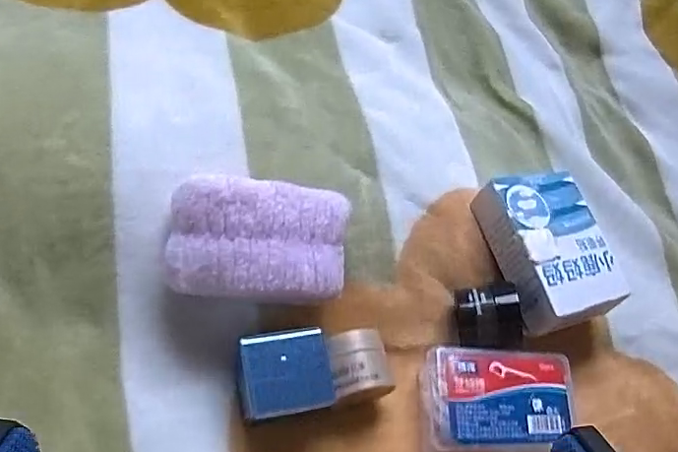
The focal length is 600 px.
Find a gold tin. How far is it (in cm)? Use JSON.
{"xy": [362, 363], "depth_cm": 27.7}
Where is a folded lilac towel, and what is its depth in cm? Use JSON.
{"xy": [259, 240], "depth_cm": 27.0}
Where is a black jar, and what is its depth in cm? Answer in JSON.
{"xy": [488, 312], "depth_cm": 30.3}
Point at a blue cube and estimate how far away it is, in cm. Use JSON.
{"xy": [283, 373], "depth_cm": 26.4}
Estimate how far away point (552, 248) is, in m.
0.311
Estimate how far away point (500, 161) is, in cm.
36.2
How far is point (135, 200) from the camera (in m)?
0.291
